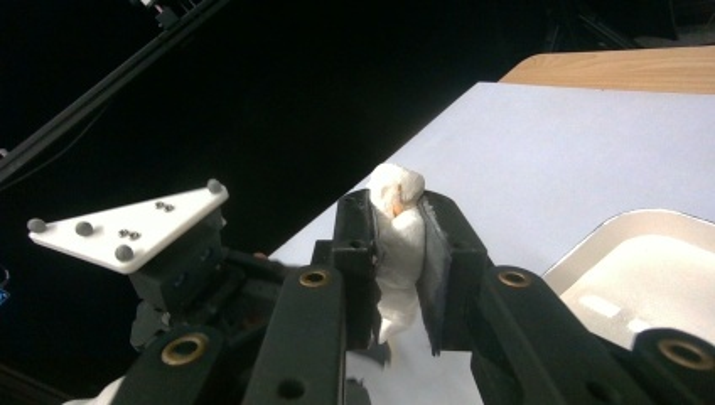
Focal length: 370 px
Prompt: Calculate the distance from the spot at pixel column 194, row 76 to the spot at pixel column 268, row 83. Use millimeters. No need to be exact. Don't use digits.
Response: one hundred eighty-four millimetres

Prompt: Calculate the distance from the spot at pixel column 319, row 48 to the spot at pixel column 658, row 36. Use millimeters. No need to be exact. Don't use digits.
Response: one thousand one hundred fifteen millimetres

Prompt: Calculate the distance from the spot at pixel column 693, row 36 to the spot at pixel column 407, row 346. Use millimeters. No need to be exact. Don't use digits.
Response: one thousand four hundred seventy-five millimetres

